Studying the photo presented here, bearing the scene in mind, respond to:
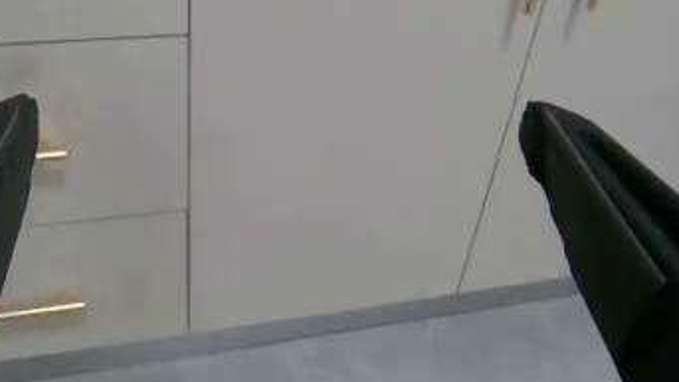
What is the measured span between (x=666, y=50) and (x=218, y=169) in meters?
0.56

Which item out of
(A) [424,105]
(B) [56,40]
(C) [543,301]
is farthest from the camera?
(C) [543,301]

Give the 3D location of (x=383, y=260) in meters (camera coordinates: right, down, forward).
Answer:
(0.056, 0.095, 0.933)

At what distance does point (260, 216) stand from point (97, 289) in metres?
0.22

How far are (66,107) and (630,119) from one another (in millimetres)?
716

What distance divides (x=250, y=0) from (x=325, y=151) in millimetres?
220

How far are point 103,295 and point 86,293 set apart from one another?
0.89 inches

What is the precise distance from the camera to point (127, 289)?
0.80 meters

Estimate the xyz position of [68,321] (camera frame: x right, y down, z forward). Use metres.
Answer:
(-0.346, 0.168, 0.800)

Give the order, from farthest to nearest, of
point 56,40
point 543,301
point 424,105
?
point 543,301 > point 424,105 > point 56,40

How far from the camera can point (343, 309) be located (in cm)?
97.1

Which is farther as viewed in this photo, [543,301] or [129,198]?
[543,301]

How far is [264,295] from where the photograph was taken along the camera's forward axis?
0.89 metres

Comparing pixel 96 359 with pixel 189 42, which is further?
pixel 96 359

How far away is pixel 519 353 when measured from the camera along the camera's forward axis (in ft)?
3.30

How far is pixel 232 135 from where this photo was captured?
704 mm

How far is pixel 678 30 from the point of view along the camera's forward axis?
832 mm

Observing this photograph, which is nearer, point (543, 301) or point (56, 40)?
point (56, 40)

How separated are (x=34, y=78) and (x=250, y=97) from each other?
221 mm

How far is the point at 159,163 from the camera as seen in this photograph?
27.21 inches

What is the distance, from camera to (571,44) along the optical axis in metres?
0.78

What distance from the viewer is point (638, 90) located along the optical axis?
0.88 metres

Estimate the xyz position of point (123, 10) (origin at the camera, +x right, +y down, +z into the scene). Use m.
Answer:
(-0.199, -0.166, 0.567)
